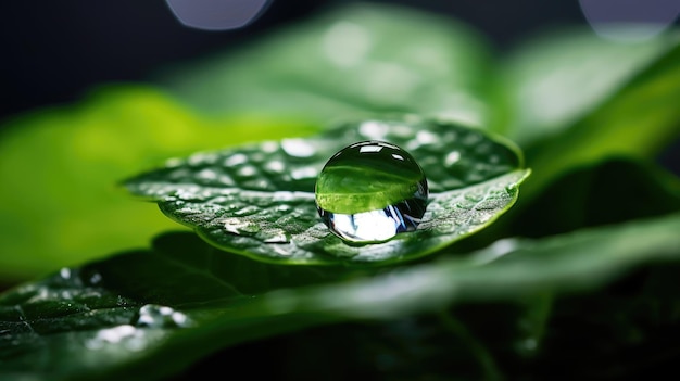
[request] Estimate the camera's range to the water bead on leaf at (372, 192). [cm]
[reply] 5.8 cm
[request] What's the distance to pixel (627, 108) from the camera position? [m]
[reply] 0.074 m
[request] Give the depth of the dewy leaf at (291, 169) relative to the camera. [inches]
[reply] 2.5 in
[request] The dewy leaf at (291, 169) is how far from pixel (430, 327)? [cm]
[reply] 1.4 cm
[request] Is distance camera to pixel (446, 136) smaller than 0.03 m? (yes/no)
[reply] no
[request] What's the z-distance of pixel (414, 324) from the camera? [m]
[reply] 0.055 m
